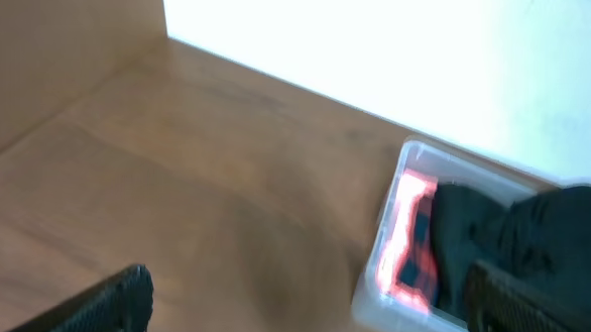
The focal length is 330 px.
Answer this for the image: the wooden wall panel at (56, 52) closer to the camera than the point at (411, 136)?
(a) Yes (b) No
a
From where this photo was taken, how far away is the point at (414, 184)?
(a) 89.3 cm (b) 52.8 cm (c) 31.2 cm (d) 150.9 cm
b
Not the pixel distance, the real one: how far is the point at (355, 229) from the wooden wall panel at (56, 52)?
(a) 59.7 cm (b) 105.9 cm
a
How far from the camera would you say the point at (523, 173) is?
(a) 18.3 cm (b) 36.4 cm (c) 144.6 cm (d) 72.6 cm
d
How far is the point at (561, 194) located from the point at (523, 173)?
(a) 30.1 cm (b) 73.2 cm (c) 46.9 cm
a
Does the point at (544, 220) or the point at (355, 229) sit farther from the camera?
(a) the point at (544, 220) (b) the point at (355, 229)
b
